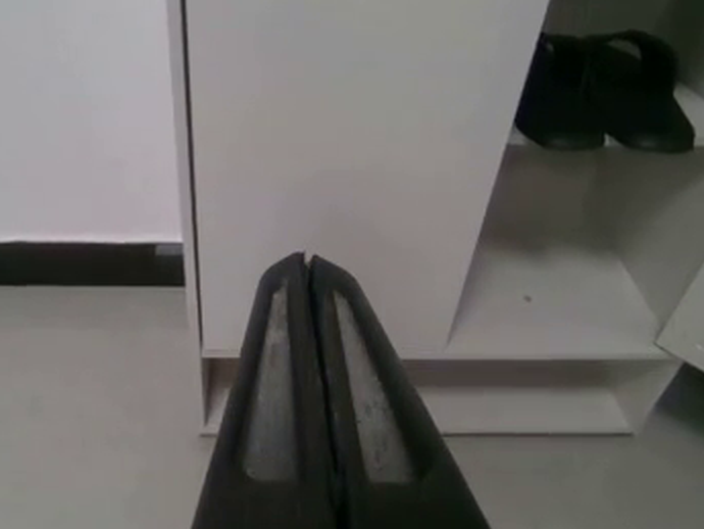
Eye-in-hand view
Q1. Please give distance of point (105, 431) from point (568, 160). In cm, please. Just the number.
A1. 70.3

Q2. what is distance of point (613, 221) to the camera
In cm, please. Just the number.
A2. 92.1

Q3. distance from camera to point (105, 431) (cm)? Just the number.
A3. 77.6

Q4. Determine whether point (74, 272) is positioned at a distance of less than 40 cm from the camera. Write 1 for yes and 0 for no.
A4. 0

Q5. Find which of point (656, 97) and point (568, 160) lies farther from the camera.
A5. point (568, 160)

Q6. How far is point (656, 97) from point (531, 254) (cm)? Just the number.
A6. 24.7

